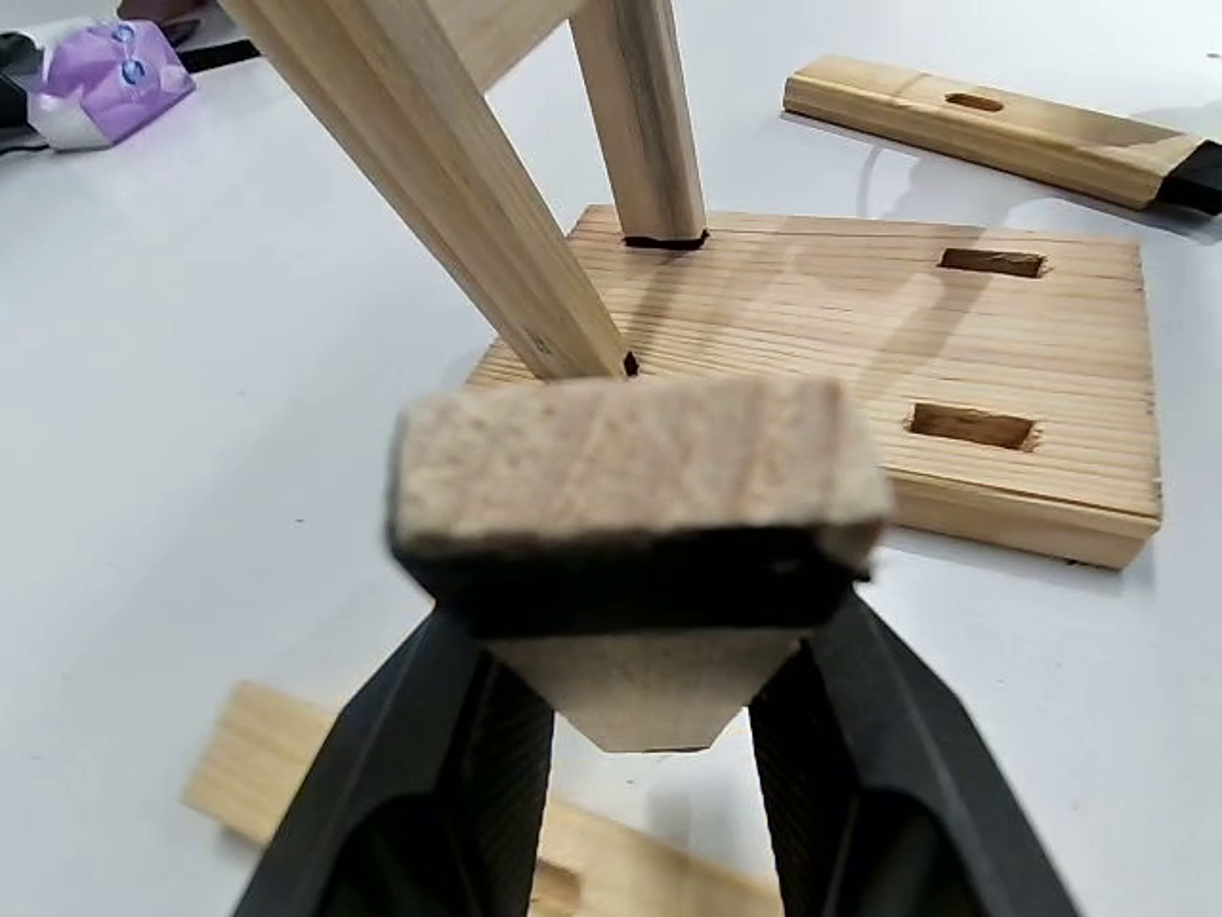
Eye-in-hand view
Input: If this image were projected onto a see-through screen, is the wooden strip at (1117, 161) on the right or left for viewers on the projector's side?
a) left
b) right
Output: b)
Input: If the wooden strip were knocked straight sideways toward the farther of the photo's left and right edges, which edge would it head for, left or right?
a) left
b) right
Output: a)
